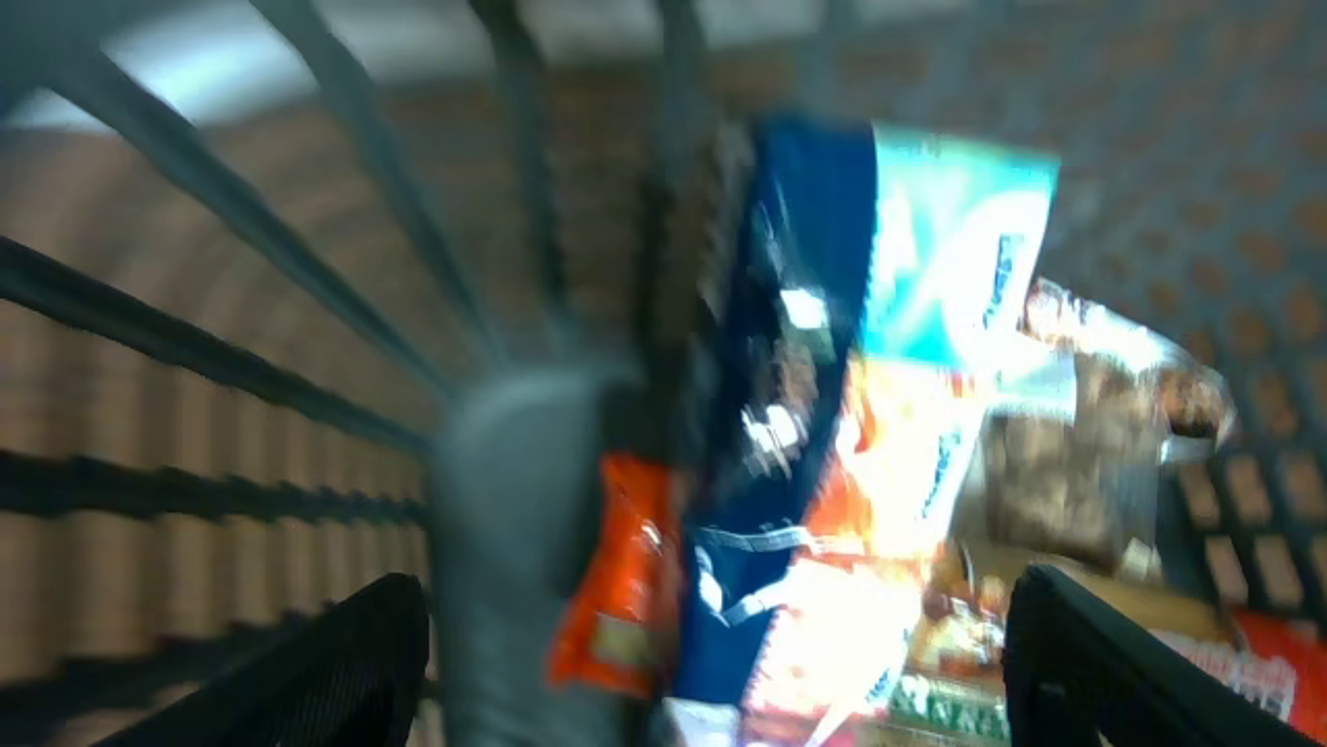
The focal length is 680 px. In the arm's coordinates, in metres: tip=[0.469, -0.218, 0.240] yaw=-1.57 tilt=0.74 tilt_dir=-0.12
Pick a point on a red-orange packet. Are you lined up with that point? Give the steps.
Red-orange packet: at (618, 623)
Going straight down, the gripper lands at: (615, 581)
Gap right in the image ≈ 0.002 m
Gap up in the image ≈ -0.015 m
Image right, in the arm's axes = (cos(yaw), sin(yaw)) = (cos(-1.57), sin(-1.57)) = (0.001, -1.000)
Image up, in the arm's axes = (-sin(yaw), cos(yaw)) = (1.000, 0.001)
Move = gap right · image right + gap up · image up = 0.002 · (0.001, -1.000) + (-0.015) · (1.000, 0.001) = (-0.015, -0.002) m
New position = tip + move = (0.469, -0.218) + (-0.015, -0.002) = (0.454, -0.220) m
Distance to move = √((-0.015)² + (-0.002)²) = 0.015 m
Lined up (within 0.02 m)? 0.015 < 0.02, so yes
